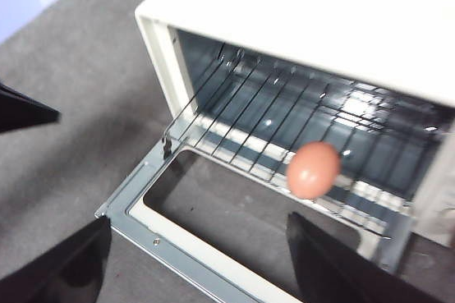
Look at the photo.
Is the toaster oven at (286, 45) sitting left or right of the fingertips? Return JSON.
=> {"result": "right"}
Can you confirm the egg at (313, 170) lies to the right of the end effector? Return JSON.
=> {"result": true}
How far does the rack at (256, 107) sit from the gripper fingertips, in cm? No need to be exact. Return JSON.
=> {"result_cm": 39}
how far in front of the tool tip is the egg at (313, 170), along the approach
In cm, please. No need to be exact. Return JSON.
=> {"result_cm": 20}
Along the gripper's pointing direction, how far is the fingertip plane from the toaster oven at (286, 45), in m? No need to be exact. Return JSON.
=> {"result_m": 0.19}
